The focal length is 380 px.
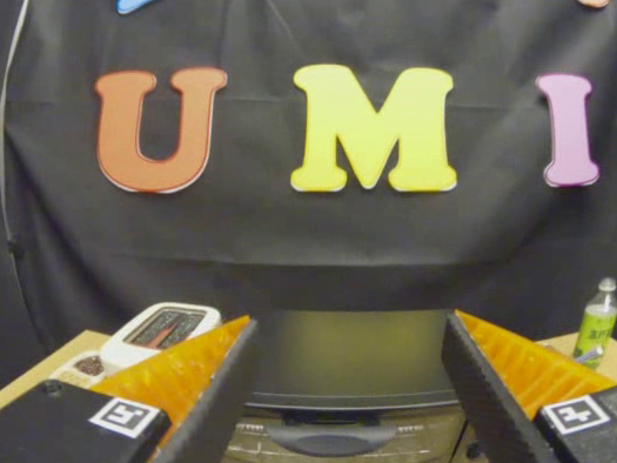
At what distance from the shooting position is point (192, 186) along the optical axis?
76.2 centimetres

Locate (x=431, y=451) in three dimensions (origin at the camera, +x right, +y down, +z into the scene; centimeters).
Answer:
(11.3, 26.5, 31.8)

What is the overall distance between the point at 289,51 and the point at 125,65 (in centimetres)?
39.5

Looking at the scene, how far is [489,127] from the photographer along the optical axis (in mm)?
737

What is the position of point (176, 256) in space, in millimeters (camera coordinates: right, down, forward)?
(-276, 66, 775)

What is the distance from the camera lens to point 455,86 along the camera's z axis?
2.419 feet

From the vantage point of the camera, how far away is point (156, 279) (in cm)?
78.2

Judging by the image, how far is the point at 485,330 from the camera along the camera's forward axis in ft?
0.422

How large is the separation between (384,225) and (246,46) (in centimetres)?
53.2

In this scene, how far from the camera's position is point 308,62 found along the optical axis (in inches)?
29.27

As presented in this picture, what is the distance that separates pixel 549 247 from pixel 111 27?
121.6 centimetres

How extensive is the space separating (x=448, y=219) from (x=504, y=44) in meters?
0.508

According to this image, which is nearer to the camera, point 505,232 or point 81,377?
point 81,377

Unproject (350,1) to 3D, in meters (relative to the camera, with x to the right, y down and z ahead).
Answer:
(0.082, -0.593, 0.722)

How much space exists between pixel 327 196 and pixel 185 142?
32.4cm

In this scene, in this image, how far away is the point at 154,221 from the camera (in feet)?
2.527

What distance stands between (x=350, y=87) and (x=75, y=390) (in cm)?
78.4

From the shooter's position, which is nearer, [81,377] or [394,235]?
[81,377]

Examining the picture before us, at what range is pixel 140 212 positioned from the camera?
0.770m

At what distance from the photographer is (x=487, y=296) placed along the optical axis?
0.766m
